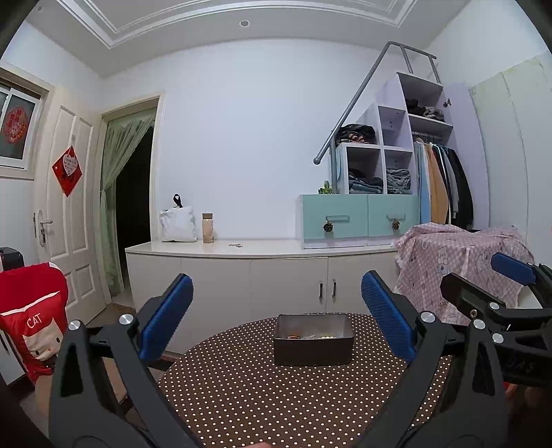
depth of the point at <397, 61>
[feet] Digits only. 4.7
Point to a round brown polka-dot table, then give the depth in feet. <276, 396>, 0.8 ft
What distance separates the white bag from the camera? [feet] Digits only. 4.3
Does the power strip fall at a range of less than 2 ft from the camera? not in this picture
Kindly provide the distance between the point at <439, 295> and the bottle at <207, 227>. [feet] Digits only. 4.4
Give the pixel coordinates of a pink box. not in this picture
